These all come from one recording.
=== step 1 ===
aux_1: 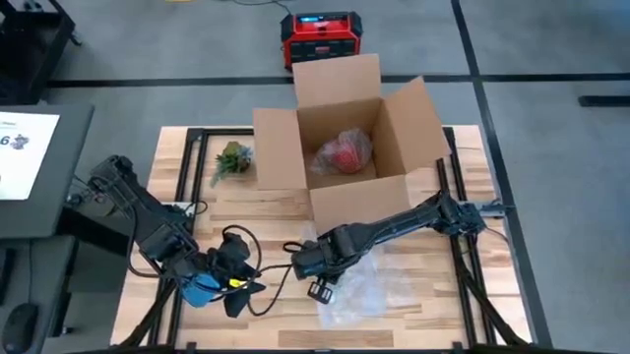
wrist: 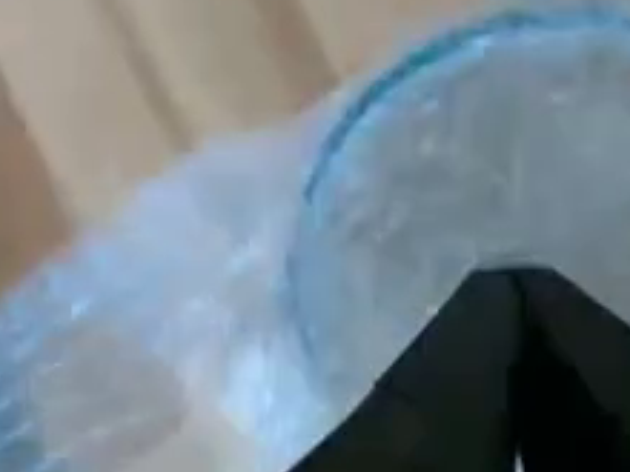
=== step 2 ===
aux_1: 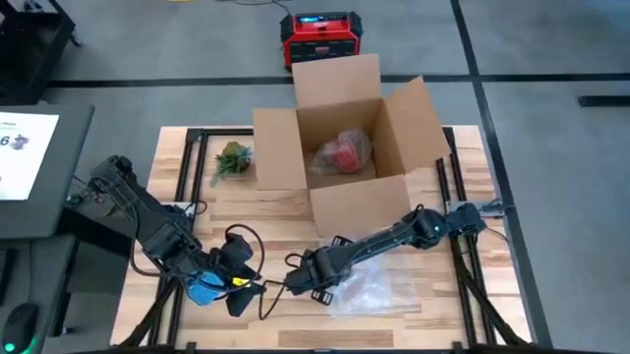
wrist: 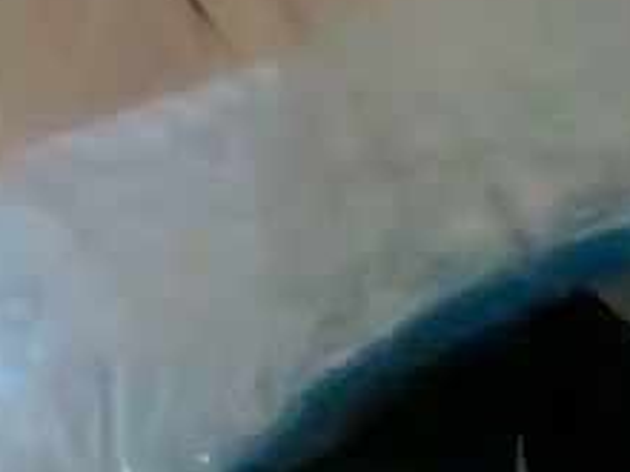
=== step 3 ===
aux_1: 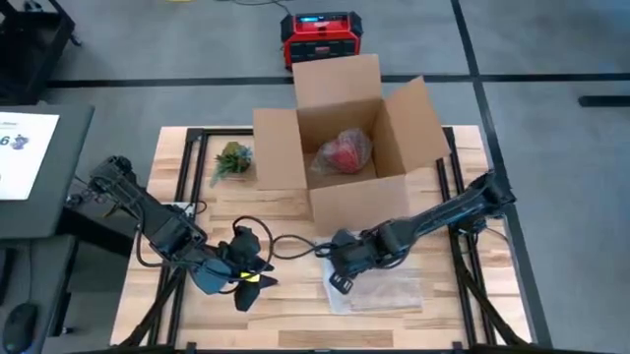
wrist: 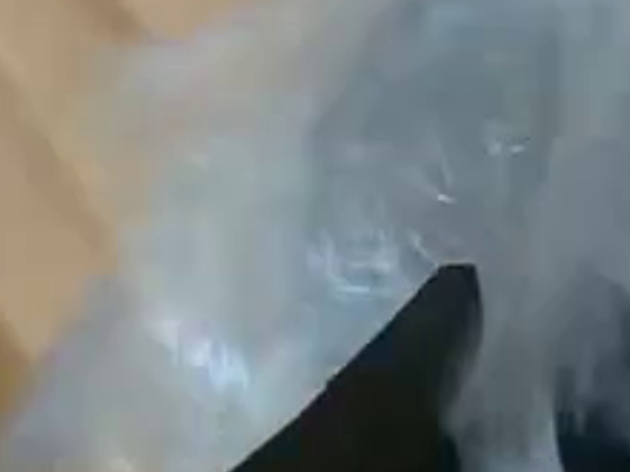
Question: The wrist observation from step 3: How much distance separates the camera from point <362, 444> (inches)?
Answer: That's 2.6 inches.

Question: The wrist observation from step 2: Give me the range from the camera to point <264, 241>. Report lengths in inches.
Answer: 6.3 inches, roughly.

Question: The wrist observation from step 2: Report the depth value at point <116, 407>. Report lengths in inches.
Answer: Approximately 6.7 inches.

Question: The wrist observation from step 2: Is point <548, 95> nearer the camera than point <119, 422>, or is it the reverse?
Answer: Point <548, 95>, it seems.

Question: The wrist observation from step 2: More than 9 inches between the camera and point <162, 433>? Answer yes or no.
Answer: No

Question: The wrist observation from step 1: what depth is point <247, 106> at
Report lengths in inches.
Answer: Roughly 9.8 inches.

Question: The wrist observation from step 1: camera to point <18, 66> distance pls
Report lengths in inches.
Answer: It's about 10.4 inches away.

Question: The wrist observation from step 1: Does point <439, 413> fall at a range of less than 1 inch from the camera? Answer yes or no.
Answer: No

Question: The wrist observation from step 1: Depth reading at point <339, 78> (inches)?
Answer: Depth: 9.5 inches.

